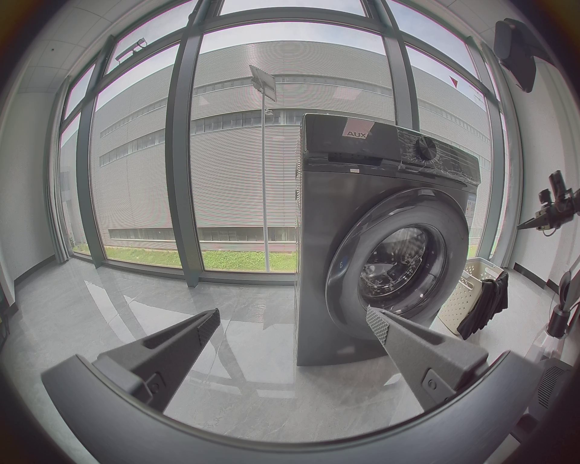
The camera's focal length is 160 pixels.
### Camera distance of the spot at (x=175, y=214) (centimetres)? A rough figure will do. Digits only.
84

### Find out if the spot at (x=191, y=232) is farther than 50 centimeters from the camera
Yes.

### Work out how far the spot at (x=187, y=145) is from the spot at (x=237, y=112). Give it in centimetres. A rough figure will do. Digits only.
40

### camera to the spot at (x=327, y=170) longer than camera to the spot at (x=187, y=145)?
No.

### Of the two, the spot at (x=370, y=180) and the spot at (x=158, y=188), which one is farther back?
spot at (x=158, y=188)

